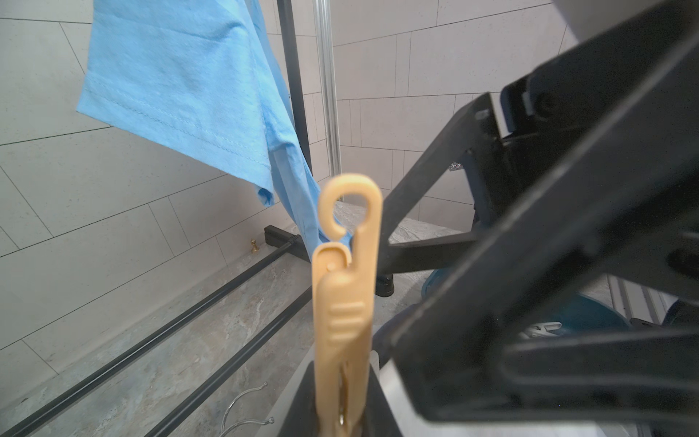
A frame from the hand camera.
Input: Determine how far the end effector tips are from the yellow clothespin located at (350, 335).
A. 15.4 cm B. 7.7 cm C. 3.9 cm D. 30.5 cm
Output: C.
